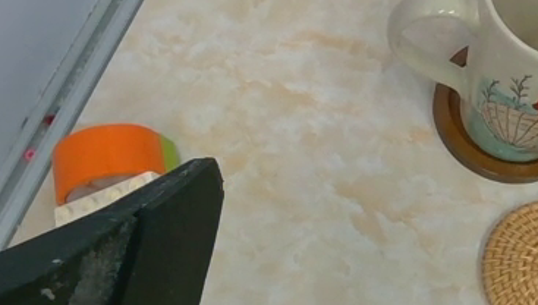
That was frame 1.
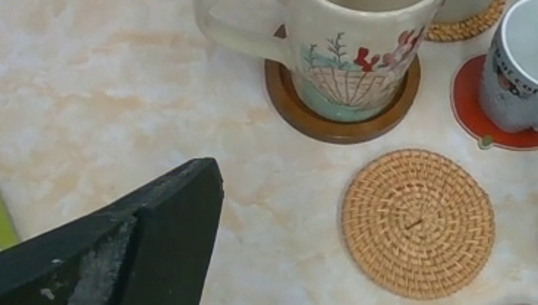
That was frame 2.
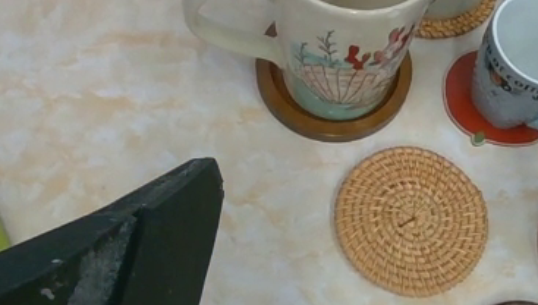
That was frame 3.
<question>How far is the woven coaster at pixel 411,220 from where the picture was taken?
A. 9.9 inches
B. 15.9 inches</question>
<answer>B</answer>
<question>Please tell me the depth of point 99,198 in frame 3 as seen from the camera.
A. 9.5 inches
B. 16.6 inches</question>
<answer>B</answer>
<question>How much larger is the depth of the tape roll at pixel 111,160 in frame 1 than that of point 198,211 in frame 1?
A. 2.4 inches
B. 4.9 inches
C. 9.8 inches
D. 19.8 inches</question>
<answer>C</answer>
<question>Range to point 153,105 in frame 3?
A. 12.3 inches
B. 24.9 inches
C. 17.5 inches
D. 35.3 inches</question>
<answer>C</answer>
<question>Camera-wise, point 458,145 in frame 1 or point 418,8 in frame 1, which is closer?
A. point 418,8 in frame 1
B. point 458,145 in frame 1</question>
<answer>A</answer>
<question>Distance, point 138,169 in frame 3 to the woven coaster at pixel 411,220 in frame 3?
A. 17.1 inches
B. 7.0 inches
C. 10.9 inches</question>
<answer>B</answer>
